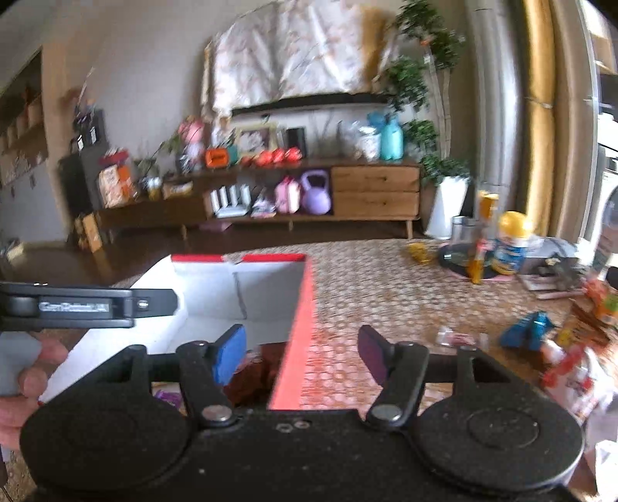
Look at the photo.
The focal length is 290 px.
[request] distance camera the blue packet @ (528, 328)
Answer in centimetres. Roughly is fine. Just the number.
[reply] 27
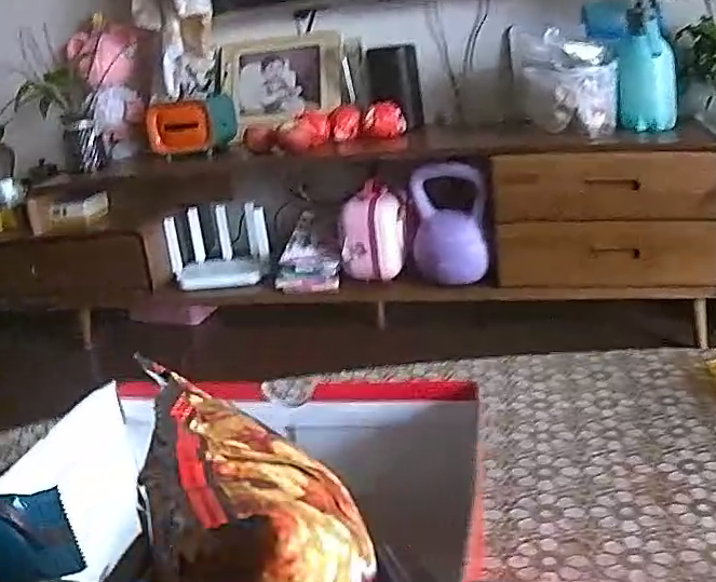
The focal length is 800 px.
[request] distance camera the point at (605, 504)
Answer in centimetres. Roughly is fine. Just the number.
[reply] 45
